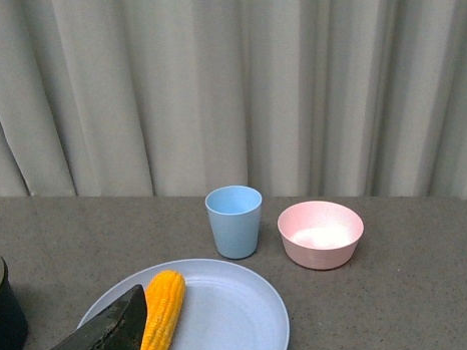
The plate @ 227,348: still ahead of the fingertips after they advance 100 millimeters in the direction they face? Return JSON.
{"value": true}
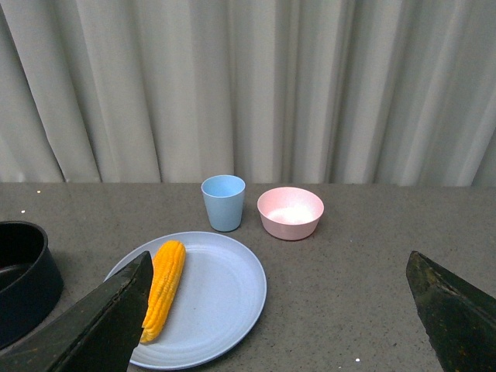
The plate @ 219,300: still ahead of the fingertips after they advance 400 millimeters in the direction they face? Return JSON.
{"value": false}
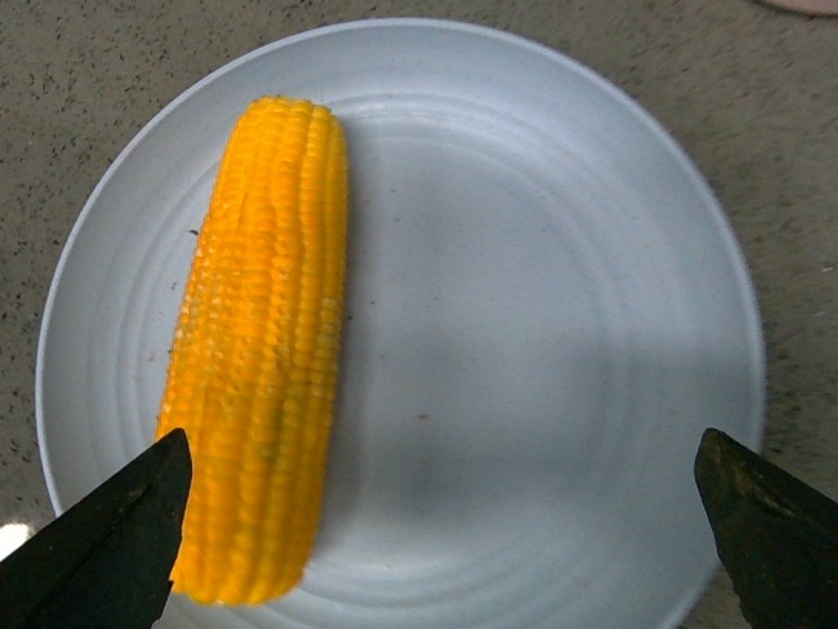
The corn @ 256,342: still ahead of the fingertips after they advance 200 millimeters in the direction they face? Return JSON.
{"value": false}
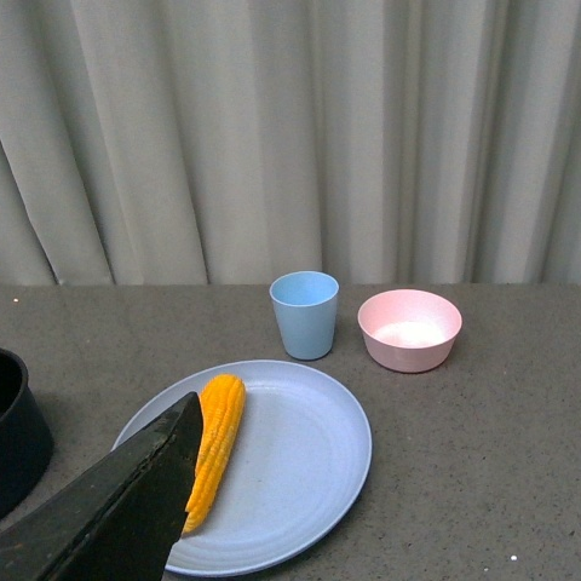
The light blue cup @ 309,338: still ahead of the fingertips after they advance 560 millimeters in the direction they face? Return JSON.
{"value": false}
